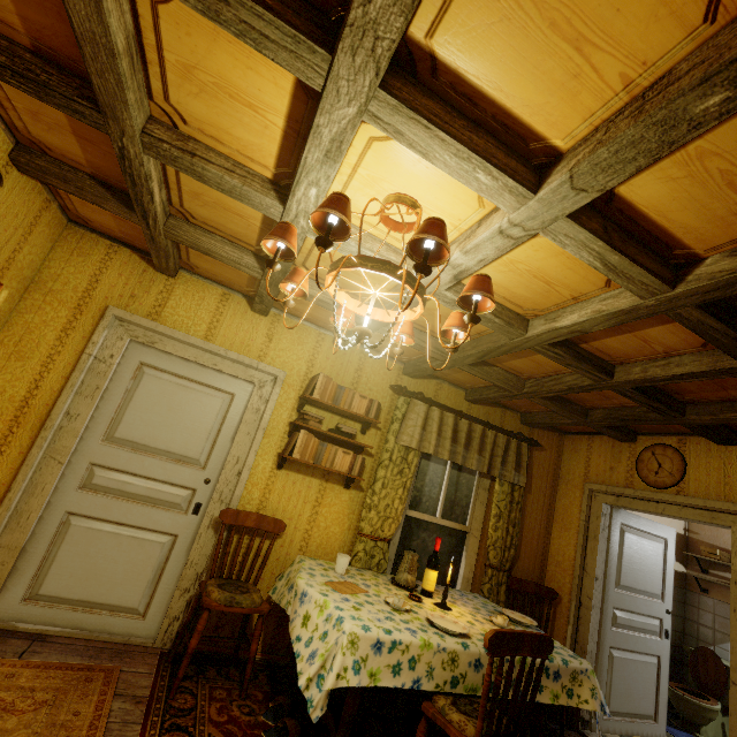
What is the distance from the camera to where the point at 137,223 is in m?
2.53

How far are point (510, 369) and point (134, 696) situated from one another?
3576 mm

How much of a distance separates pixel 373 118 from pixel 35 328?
3.07m

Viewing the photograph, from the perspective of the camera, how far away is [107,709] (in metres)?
2.11

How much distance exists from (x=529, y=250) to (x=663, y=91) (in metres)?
0.85

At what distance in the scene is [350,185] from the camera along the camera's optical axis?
1782 millimetres

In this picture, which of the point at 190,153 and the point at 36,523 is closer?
the point at 190,153

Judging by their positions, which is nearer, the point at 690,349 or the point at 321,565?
the point at 690,349

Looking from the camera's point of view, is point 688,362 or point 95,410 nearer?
point 688,362

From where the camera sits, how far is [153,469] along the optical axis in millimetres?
3037

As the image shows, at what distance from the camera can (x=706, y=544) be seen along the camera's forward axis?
5.21 metres

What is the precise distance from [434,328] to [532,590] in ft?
10.3

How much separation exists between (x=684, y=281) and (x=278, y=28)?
6.10 feet

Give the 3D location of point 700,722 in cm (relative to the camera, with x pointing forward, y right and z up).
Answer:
(416, 375, -400)

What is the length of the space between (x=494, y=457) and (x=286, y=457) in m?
2.27

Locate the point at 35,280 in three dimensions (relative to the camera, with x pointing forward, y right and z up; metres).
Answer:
(2.88, -2.61, 0.69)

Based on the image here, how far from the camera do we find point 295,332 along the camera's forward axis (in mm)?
3627

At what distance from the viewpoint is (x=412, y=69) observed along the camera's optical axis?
1211 millimetres

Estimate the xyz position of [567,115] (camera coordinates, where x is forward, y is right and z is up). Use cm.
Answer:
(121, 65, 83)

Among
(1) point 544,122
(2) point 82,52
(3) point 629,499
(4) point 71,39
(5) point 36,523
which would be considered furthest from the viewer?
(3) point 629,499

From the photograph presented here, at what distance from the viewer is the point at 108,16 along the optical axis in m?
1.21

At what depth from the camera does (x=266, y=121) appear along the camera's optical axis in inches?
61.8

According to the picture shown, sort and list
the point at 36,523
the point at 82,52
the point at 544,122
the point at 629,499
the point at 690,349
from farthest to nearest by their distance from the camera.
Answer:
the point at 629,499
the point at 36,523
the point at 690,349
the point at 82,52
the point at 544,122
